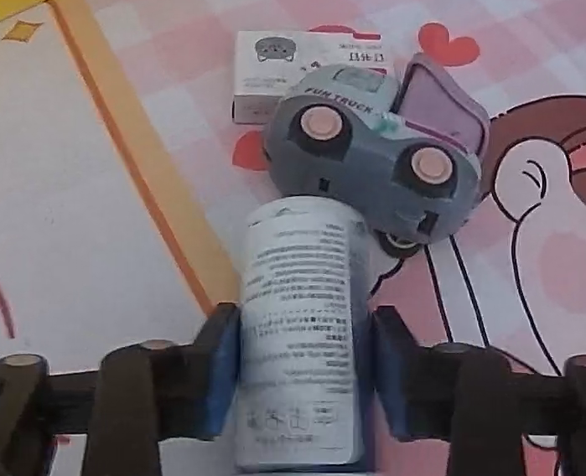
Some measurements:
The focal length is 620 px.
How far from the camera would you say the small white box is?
0.199 m
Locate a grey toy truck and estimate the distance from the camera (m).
(x=367, y=152), 0.155 m
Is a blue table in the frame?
no
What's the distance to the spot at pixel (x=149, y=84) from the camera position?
0.212 m
